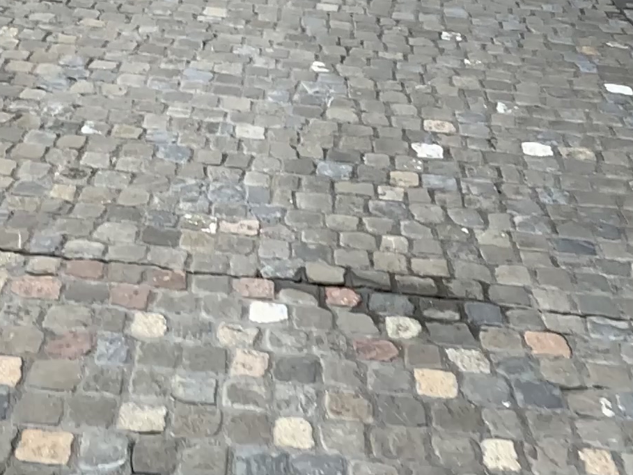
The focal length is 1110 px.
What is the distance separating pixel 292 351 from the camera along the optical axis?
2.42 metres

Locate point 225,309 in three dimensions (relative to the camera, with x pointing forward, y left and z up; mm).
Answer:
(2515, 207, -163)

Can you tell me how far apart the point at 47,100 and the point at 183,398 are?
1469 millimetres

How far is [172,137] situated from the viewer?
3273 millimetres

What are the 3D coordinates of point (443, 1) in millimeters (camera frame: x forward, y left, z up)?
(4655, -533, 984)

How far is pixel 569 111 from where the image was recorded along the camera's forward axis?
382 centimetres

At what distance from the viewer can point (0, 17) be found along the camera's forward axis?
12.9 ft

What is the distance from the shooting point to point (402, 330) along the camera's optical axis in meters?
2.55

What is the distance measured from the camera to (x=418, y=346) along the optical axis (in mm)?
2509

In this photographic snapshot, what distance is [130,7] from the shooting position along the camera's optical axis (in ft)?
13.8

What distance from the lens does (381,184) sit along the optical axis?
3179 millimetres

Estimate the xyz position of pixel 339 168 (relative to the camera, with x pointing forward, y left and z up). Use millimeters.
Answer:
(3229, -67, 199)

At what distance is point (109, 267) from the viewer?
8.52 ft
